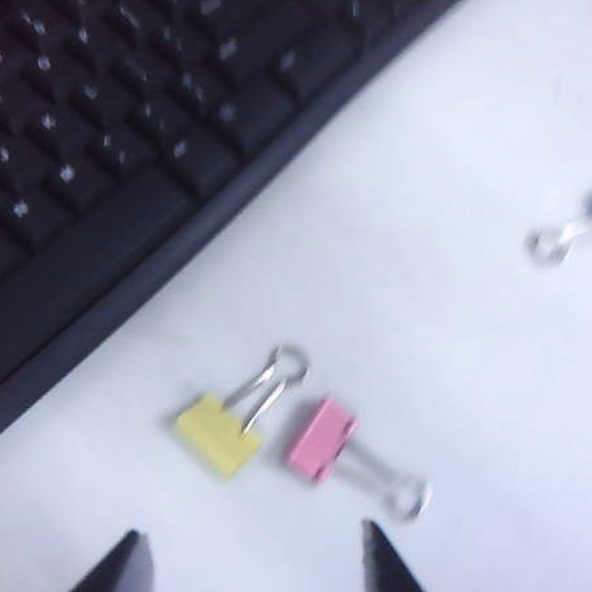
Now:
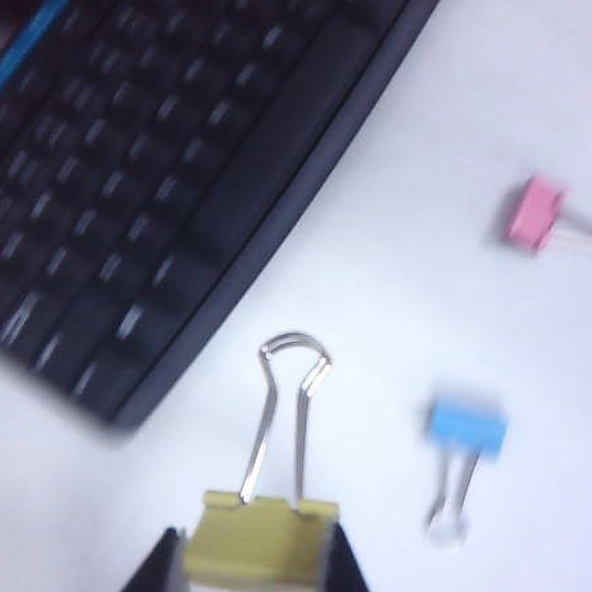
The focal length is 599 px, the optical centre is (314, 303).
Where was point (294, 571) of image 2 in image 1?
moved
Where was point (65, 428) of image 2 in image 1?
out of view
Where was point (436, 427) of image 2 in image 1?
out of view
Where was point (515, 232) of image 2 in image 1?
[296, 458]
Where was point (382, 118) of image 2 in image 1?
[183, 289]
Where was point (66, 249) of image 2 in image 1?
out of view
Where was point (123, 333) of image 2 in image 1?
out of view
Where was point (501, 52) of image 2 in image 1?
[324, 251]
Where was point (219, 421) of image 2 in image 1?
out of view
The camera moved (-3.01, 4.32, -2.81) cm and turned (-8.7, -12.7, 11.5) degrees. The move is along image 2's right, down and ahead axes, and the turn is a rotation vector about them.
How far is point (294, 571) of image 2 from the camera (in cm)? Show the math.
Same point in image 1: it moved, so can't triangulate
Estimated depth ≈ 10.1 cm
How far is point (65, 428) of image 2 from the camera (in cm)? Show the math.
Same point in image 1: out of view, so can't triangulate
Estimated depth ≈ 24.6 cm
